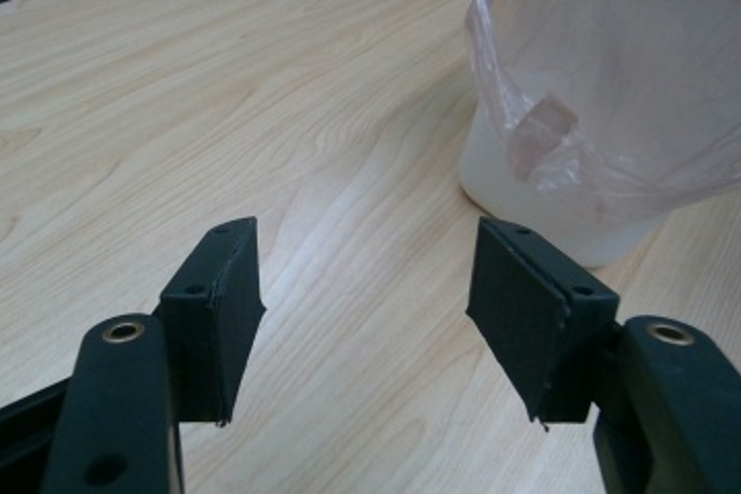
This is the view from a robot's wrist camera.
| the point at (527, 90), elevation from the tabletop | 9.4 centimetres |
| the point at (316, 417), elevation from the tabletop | 0.0 centimetres |
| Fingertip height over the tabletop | 10.5 centimetres |
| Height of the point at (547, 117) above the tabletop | 9.7 centimetres |
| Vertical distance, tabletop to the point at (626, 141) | 9.1 centimetres |
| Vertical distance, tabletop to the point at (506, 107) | 9.0 centimetres |
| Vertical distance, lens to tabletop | 19.5 centimetres |
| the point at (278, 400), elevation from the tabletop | 0.0 centimetres |
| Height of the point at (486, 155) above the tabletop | 3.7 centimetres |
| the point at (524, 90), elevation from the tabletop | 9.4 centimetres |
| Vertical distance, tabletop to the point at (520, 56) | 10.3 centimetres |
